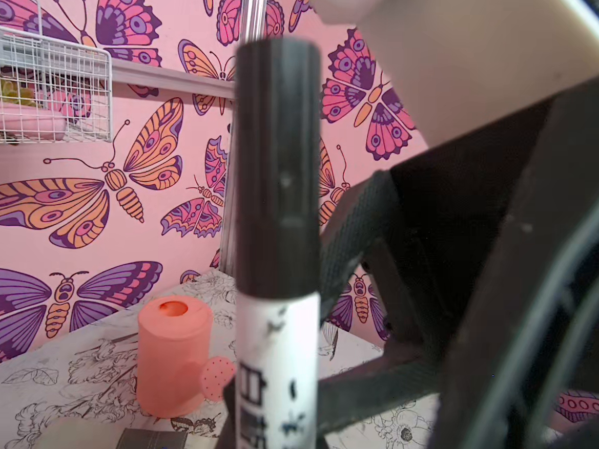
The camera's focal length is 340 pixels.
The surface at (358, 90) is at a depth of 65.5cm.
In camera coordinates, the surface at (411, 53) has a depth of 10.1cm.
The surface at (337, 89) has a depth from the camera of 67.5cm.
From the surface at (411, 53) to the surface at (337, 89) it is 60.7cm.
Straight-line distance, the surface at (349, 244) to the surface at (41, 400): 51.3cm.
In the real scene, the surface at (116, 284) and the surface at (108, 435) are separated by 28.2cm, point to point.
The surface at (41, 400) appears at a camera distance of 41.4cm.
